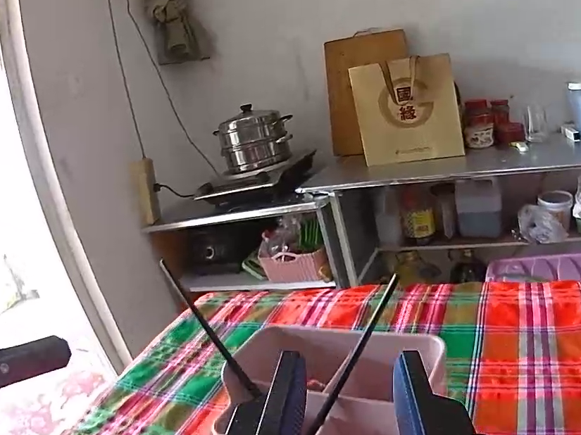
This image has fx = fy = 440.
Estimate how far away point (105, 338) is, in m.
1.381
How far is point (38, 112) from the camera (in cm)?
105.3
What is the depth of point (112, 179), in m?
1.333
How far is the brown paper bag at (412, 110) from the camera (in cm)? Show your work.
Actual size ≈ 30.7 cm
Opposite edges: (357, 120), (457, 102)
Apparent size = √((457 - 357)² + (120 - 102)²) = 102 px
Distance = focal length × actual size / apparent size = 440 × 30.7 / 102 = 132.4 cm
